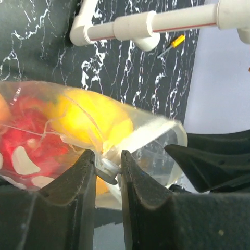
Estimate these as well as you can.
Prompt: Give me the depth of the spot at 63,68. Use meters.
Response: It's roughly 0.409 m from the lens.

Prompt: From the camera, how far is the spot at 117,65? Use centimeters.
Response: I'd say 53.0 cm.

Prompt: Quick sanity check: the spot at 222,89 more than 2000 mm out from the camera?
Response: No.

